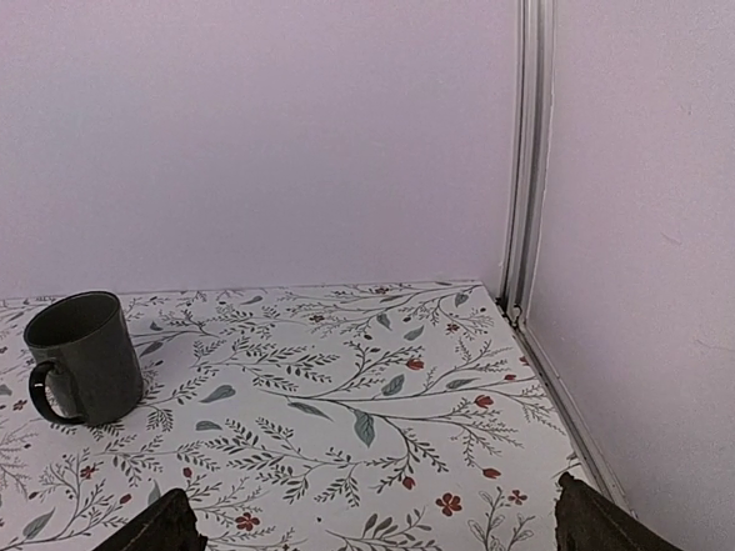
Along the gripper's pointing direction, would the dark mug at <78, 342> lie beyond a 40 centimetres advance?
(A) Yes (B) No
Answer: (B) No
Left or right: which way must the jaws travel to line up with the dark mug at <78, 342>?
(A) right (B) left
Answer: (B) left
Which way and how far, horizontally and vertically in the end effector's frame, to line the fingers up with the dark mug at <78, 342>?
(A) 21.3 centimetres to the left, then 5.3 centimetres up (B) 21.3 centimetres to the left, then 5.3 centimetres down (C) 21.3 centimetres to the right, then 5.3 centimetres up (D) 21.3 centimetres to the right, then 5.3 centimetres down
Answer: (B) 21.3 centimetres to the left, then 5.3 centimetres down
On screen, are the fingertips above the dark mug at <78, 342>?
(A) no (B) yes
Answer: (A) no
